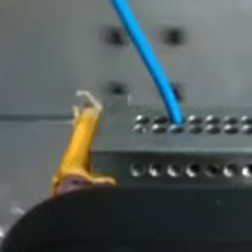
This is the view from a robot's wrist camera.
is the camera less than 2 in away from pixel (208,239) no
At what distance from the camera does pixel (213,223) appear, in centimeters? 8.1 cm
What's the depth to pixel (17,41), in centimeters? 31.3 cm
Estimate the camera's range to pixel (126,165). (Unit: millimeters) 115 mm
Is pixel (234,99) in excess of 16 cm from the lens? yes
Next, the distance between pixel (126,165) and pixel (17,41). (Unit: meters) 0.213 m
